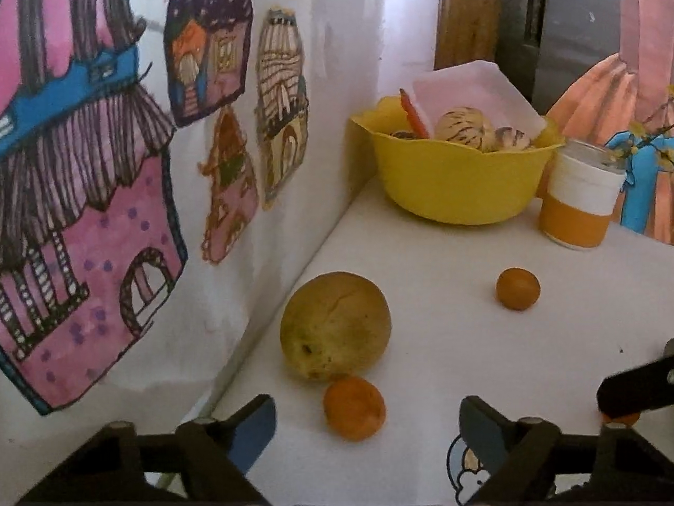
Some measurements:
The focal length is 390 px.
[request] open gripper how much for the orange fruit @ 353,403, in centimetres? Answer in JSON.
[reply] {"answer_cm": 2.7}
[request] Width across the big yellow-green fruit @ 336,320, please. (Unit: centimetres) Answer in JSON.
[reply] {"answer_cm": 5.6}
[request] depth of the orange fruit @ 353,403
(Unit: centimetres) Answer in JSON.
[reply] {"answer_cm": 16.8}
